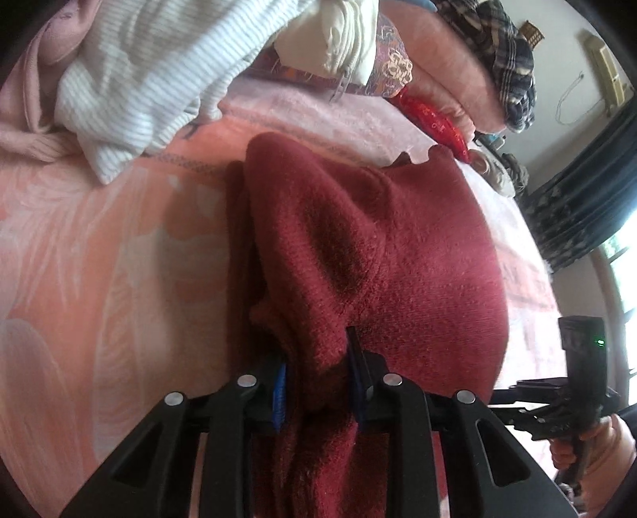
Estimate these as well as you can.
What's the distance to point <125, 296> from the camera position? Roughly 11.5 centimetres
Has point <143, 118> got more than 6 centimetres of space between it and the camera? Yes
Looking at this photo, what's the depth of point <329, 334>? Roughly 9.8 centimetres
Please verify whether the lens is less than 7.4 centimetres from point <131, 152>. No
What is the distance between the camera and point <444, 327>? Roughly 13.0 centimetres
